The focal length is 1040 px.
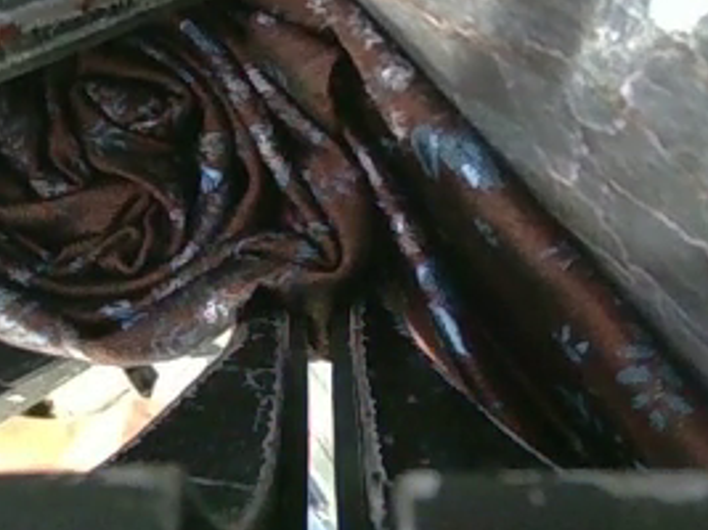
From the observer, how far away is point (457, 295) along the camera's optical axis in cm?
11.7

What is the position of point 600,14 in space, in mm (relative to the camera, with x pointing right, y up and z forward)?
(19, 19, 76)

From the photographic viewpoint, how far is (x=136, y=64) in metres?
0.125

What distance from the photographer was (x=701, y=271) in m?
0.087

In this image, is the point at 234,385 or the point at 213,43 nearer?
the point at 234,385

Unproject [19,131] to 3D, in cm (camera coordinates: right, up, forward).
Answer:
(-4.3, 1.7, 13.2)

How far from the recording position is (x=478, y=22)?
0.092 m

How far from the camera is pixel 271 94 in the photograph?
4.74 inches

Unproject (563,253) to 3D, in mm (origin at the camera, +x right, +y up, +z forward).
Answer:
(21, 1, 103)

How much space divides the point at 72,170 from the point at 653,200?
0.248ft

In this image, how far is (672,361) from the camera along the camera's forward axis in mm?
102

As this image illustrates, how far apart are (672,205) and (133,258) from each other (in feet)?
0.235

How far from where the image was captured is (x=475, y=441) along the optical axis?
8.7 centimetres

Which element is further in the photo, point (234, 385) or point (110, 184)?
point (110, 184)

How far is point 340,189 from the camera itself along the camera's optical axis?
0.386ft

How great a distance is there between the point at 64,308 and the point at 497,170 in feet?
0.193

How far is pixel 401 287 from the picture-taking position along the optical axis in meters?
0.122

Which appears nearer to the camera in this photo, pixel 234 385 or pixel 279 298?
pixel 234 385

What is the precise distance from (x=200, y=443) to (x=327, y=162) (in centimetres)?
4.3

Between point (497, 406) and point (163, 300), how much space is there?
42mm
